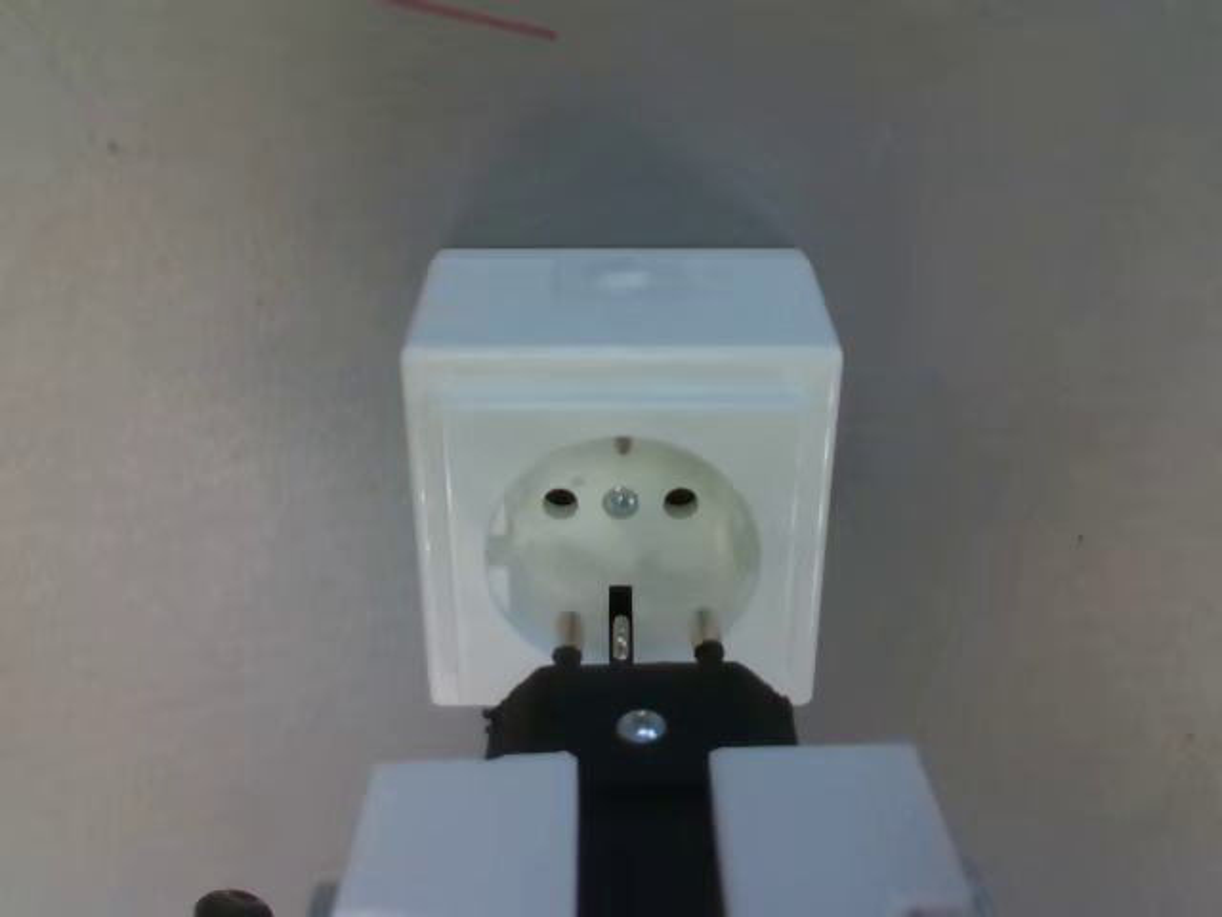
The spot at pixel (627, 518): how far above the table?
3.3 centimeters
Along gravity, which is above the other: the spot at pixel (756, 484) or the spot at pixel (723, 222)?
the spot at pixel (756, 484)
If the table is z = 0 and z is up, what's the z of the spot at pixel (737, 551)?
4.3 centimeters
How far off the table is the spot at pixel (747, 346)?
4.5 centimeters
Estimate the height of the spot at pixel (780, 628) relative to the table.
5.0 centimeters
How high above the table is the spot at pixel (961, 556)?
0.0 centimeters
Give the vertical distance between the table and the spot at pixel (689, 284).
1.9 centimeters
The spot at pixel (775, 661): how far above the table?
5.1 centimeters
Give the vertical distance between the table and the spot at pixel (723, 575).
4.1 centimeters
